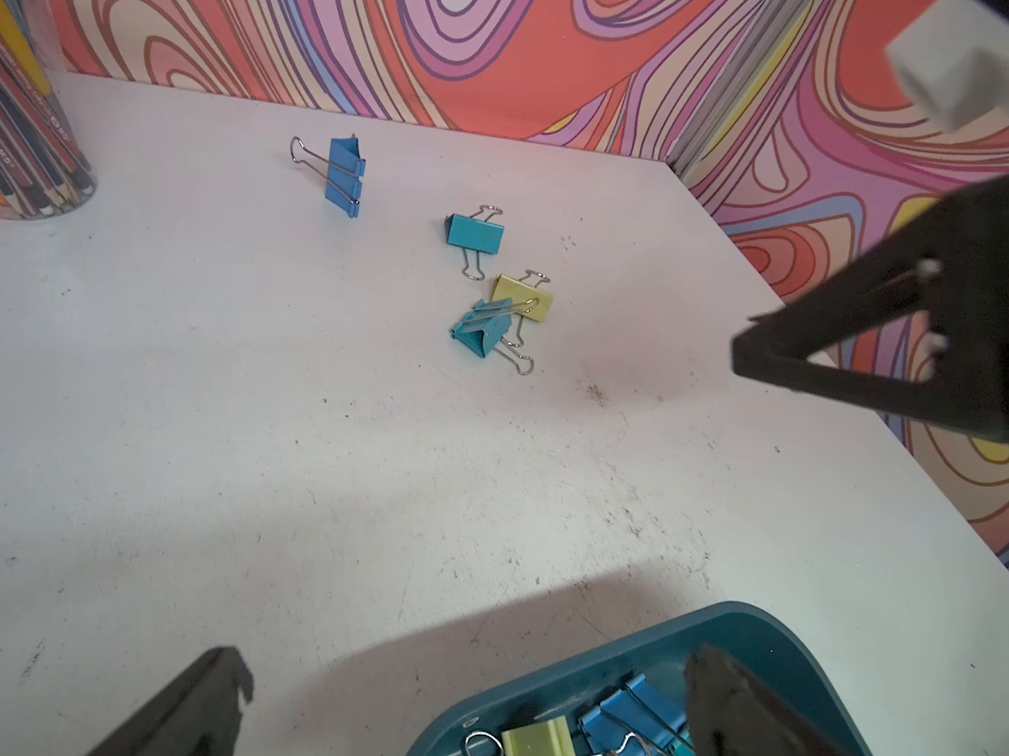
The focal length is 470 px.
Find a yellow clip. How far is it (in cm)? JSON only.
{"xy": [511, 288], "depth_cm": 41.1}
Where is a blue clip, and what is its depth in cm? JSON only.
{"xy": [342, 174], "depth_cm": 39.9}
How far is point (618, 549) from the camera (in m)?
0.33
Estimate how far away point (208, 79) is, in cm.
46.8
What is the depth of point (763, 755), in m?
0.07
